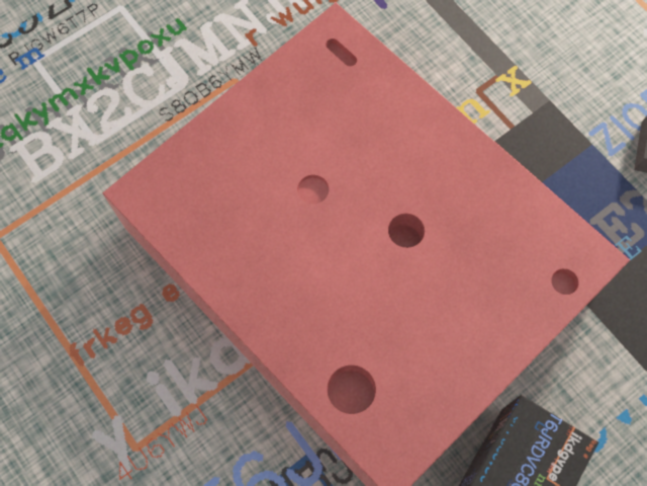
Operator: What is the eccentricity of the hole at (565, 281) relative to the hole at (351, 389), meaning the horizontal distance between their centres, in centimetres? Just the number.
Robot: 11.4
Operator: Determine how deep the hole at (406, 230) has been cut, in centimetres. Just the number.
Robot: 1.7
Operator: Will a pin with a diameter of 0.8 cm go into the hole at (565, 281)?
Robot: yes
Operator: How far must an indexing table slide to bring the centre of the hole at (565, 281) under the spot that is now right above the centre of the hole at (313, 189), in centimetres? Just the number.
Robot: 12.9
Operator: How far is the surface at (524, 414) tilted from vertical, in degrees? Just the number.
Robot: 90
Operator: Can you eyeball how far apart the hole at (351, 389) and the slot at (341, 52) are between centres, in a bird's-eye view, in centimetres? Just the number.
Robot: 17.7
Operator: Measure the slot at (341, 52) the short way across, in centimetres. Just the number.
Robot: 0.7
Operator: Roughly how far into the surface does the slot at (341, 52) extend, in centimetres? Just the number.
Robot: 0.5
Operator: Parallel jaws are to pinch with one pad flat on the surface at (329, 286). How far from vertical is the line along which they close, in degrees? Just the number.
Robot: 0
